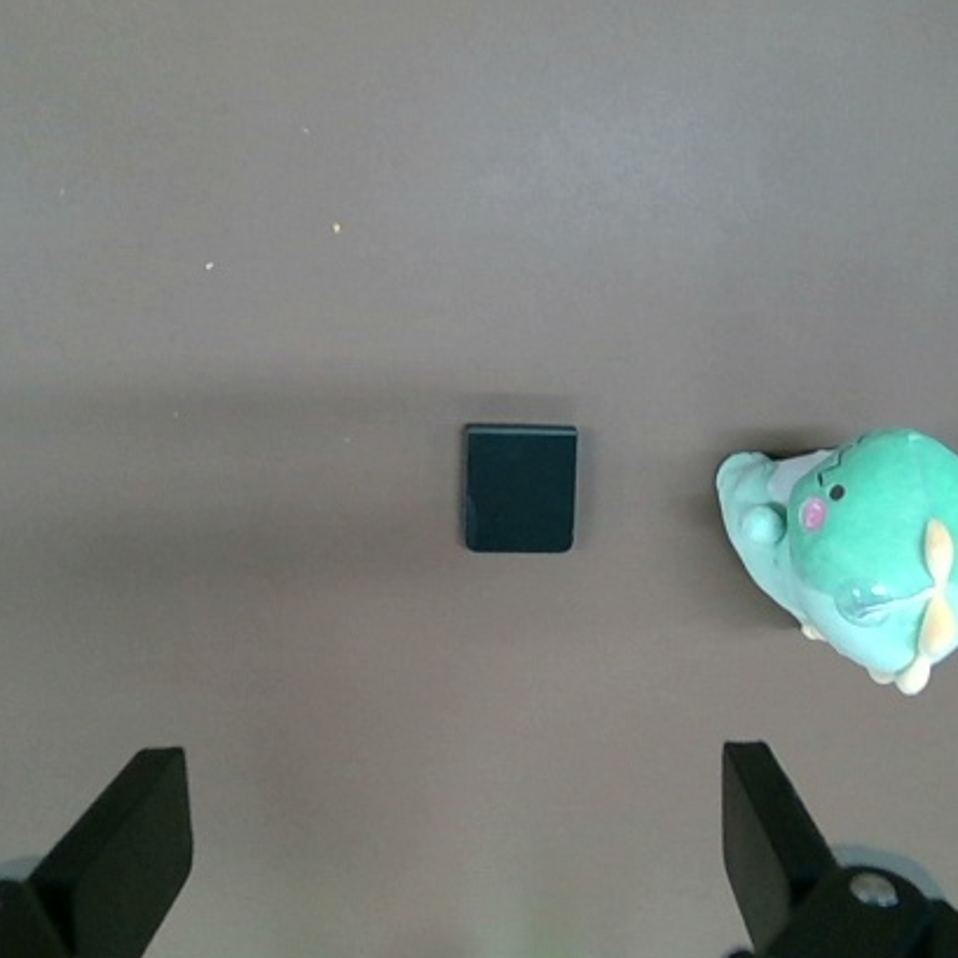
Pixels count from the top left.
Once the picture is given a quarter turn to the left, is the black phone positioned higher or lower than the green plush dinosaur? Lower.
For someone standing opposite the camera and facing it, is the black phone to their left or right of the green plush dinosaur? Right.
